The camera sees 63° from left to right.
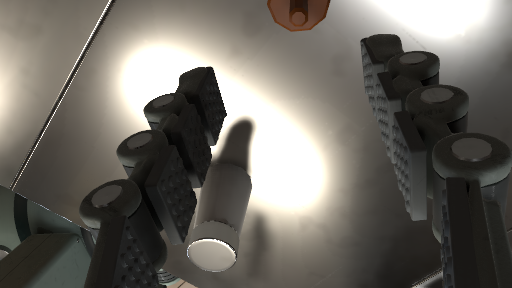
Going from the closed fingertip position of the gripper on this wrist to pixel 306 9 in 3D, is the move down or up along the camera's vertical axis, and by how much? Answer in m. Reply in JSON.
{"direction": "up", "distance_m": 0.038}

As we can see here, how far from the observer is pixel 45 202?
0.366m

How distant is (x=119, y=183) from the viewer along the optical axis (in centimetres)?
10.6

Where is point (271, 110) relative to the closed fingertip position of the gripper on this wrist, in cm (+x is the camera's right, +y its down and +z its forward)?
(-0.1, -0.8, 14.6)

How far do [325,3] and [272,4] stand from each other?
2.3 cm

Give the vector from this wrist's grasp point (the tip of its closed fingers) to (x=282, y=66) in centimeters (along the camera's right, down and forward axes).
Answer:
(0.6, -3.5, 12.7)

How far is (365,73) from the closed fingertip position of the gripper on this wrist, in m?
0.031

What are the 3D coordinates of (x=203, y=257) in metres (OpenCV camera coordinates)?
(-0.034, 0.074, 0.276)

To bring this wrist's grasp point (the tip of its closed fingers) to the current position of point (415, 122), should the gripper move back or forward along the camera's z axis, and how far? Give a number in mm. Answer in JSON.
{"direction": "back", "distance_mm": 46}

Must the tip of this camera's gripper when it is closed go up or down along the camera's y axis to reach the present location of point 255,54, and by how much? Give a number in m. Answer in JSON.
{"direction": "up", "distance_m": 0.043}

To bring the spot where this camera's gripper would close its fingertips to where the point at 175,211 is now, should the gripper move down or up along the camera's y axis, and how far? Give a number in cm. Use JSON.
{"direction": "down", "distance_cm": 3.3}

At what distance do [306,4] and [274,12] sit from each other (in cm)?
1.9

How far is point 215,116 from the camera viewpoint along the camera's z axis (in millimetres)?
157

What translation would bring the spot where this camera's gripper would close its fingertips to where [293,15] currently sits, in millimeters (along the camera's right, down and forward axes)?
(3, -35, 16)

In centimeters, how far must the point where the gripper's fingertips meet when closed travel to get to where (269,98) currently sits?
14.2

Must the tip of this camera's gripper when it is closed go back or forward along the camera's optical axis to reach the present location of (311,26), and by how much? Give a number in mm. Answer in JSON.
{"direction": "forward", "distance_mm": 39}

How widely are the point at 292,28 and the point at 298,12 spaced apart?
0.084 feet

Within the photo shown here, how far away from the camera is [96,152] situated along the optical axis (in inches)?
12.98

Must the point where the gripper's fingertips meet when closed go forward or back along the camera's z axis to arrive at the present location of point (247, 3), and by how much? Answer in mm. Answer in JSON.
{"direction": "forward", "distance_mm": 106}

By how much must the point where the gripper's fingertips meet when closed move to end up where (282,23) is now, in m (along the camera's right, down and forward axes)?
(0.000, -0.039, 0.040)
